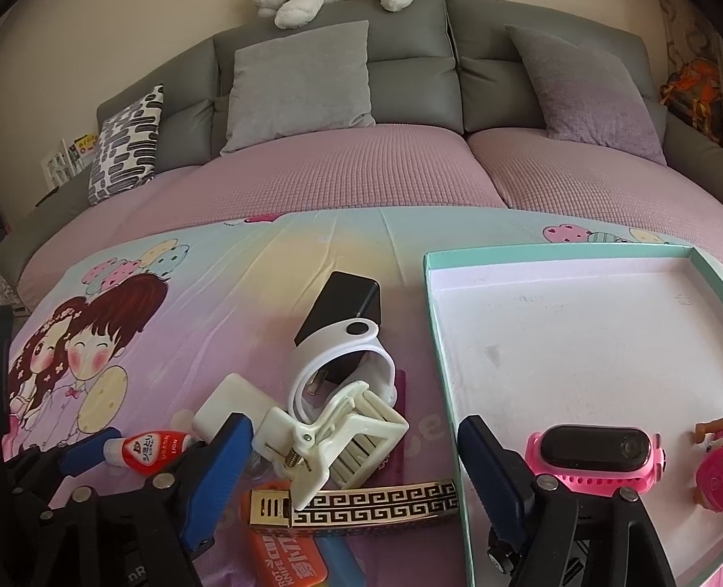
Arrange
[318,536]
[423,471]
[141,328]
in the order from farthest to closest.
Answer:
[141,328] → [423,471] → [318,536]

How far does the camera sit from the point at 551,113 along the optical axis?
0.550 meters

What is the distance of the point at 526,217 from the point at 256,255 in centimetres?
27.0

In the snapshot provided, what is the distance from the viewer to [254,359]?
19.1 cm

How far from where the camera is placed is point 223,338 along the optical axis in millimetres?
208

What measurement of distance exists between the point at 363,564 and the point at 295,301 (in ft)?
0.581

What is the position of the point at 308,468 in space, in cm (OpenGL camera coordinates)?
(-1.7, -5.7, -9.1)

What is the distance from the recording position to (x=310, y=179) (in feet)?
1.426

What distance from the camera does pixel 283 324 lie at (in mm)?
211

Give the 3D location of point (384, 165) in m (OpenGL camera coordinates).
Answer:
(0.035, 0.193, -0.447)

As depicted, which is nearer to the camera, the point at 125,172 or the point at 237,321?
the point at 237,321

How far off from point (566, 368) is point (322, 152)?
0.523 metres

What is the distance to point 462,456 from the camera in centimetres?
9.6

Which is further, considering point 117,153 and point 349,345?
point 117,153

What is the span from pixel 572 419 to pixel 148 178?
118.0 centimetres

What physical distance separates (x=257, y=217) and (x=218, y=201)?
0.481 feet

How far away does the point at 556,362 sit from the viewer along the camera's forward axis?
15.5 centimetres

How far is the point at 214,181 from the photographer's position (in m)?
0.543

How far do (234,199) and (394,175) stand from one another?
0.243 meters

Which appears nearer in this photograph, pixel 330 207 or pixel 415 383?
pixel 415 383

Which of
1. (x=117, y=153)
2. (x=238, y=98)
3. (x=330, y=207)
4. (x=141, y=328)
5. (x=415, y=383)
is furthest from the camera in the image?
(x=117, y=153)

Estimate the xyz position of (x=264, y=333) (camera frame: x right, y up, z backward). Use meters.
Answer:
(-0.067, -0.026, -0.208)

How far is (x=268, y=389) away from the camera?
0.568 feet
